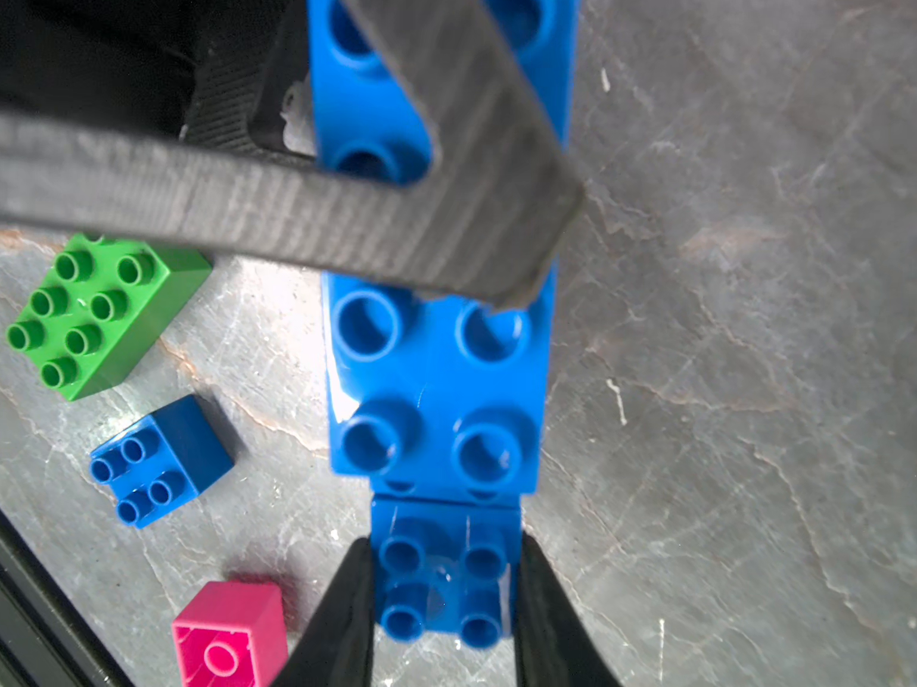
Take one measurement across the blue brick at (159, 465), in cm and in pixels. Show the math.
Physical span ≈ 3.1 cm
Edges: (135, 423), (182, 504)
Span in the image = √((182 − 135)² + (504 − 423)²) = 94 px
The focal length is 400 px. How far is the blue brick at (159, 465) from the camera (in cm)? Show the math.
Depth = focal length × physical span ÷ span in the image = 400 × 3.1 ÷ 94 = 13.2 cm
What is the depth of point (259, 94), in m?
0.09
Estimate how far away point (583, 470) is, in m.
0.14
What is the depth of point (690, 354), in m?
0.12
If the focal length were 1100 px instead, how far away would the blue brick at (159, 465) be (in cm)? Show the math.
Depth = focal length × physical span ÷ span in the image = 1100 × 3.1 ÷ 94 = 36.3 cm
